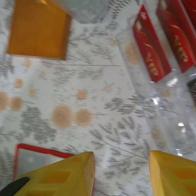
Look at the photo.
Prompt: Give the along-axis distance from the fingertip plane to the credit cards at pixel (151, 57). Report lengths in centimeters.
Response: 12.5 centimeters.

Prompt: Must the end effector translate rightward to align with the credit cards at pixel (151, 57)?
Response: Yes.

